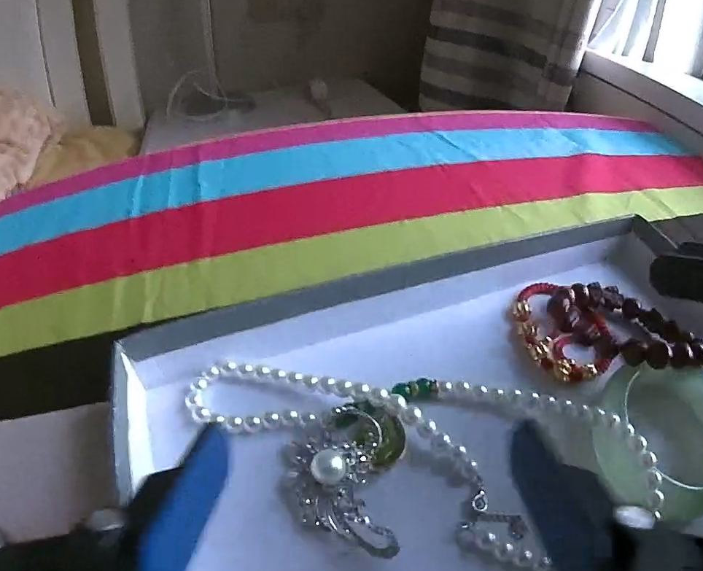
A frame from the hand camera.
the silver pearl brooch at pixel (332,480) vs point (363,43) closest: The silver pearl brooch at pixel (332,480)
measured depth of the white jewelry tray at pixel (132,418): 0.15m
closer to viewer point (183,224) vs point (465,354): Point (465,354)
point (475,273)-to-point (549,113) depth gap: 0.25m
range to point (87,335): 0.21m
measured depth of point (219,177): 0.33m
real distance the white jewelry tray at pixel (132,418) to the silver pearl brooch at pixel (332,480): 0.08m
